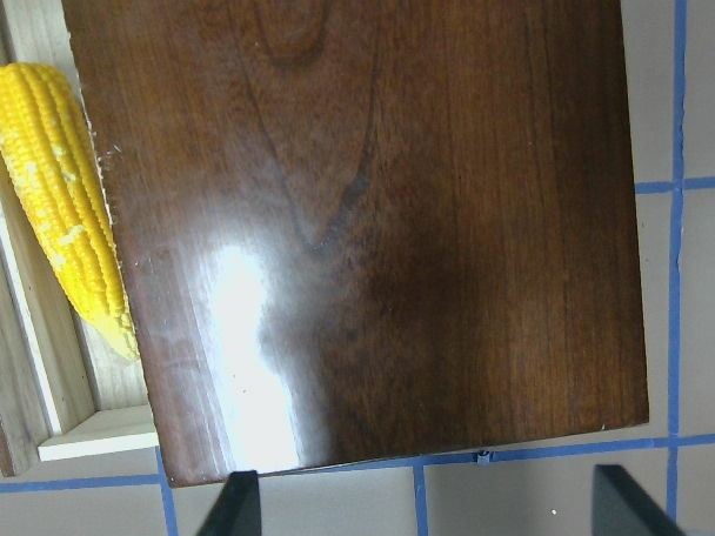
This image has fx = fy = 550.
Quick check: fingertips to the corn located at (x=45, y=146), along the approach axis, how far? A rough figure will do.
About 15cm along the axis.
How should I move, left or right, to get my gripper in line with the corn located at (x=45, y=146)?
Left, I think.
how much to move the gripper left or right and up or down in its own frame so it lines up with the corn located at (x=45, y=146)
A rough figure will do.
Move the gripper 20cm left and 12cm up.
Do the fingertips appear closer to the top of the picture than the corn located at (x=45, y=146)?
No.
